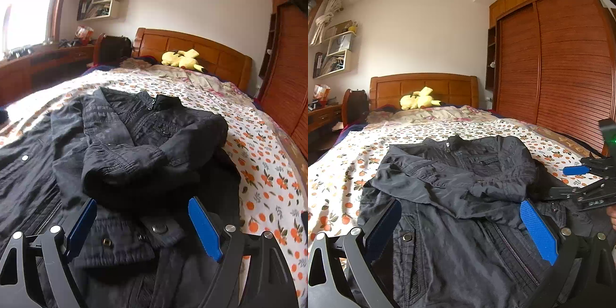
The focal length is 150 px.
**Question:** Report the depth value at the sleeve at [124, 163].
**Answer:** Approximately 16.1 cm.

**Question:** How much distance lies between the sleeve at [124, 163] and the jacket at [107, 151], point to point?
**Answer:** Approximately 3.8 cm.

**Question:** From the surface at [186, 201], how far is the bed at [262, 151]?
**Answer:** Approximately 40.7 cm.

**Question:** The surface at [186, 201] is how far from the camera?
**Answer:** Approximately 21.2 cm.

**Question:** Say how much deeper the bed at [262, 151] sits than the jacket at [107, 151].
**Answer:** Approximately 23.4 cm.

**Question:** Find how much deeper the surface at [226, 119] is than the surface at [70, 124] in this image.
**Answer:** Approximately 26.7 cm.

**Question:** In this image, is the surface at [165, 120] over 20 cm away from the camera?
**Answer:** Yes.

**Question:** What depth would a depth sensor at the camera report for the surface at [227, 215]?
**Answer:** Approximately 19.9 cm.

